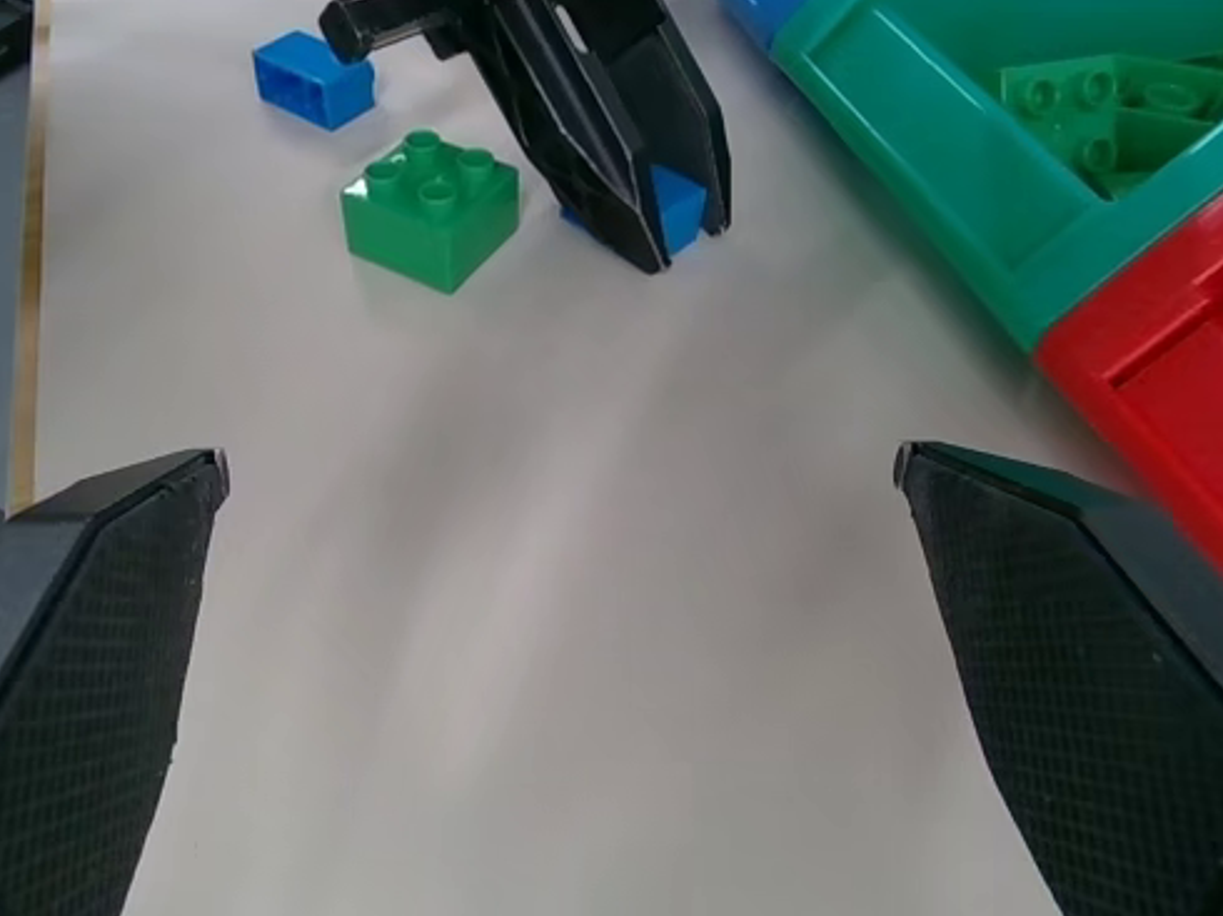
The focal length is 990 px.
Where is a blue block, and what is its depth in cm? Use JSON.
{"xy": [303, 78], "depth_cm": 28.6}
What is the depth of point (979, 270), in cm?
20.4
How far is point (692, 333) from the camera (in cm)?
23.4
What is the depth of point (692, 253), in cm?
25.2
